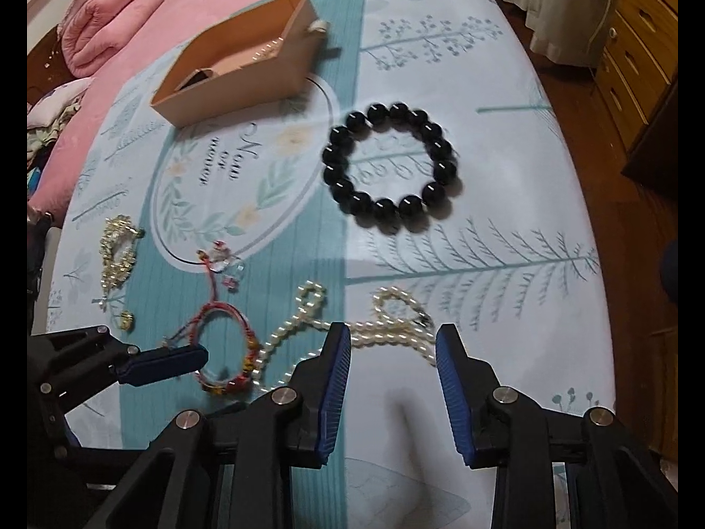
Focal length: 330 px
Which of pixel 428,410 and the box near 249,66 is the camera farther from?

The box near 249,66.

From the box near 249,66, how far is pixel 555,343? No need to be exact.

288 mm.

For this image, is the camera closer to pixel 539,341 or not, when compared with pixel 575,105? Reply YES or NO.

YES.

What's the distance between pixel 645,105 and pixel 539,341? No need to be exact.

853 mm.

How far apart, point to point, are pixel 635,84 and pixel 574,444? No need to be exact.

971 mm.

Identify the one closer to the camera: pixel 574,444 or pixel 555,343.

Pixel 574,444.

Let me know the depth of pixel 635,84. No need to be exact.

510 mm.

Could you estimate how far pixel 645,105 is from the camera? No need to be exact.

497 mm.

